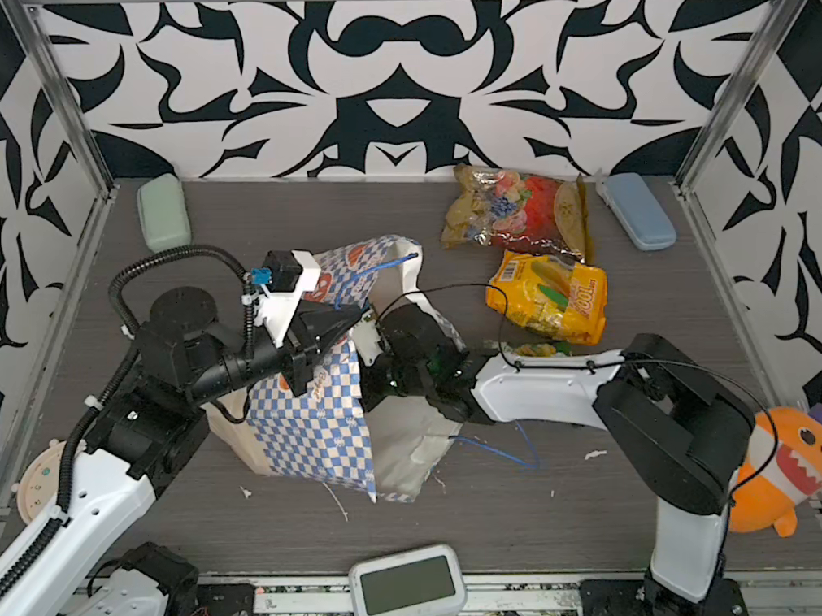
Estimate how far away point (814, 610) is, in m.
0.768
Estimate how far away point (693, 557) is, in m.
0.590
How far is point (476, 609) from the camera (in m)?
0.764
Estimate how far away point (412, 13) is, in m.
1.018
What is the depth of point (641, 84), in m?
1.118
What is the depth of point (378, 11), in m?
1.008
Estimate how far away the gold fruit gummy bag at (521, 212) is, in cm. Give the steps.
Physical size ≈ 25.2 cm
Opposite edges: (451, 204), (591, 219)
Size in pixels = √((591 − 451)² + (219 − 204)²) = 141 px
Focal length ≈ 620 px
Depth = focal length × physical size / size in pixels = 620 × 25.2 / 141 = 110.8 cm
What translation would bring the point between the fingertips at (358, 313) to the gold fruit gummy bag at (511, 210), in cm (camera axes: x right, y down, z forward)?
26.6, -13.7, 43.7
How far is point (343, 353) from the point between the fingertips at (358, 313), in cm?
4.7
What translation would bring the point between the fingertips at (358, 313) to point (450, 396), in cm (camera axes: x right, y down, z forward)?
10.3, 9.8, 2.6
